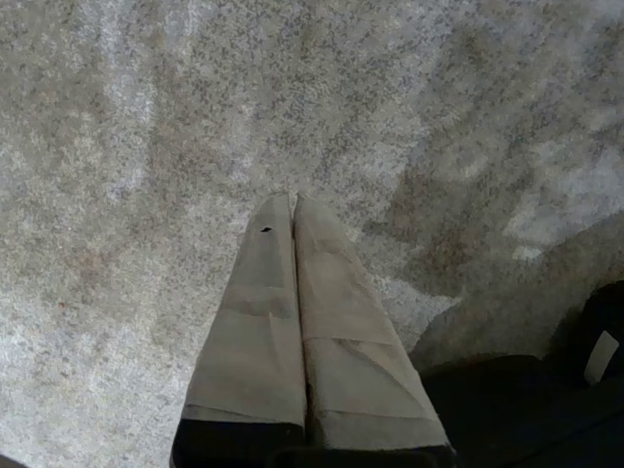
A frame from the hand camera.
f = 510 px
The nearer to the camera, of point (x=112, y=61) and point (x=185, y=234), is point (x=112, y=61).
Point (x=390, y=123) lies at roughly 42cm from the camera.
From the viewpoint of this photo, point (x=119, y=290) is 46cm away.
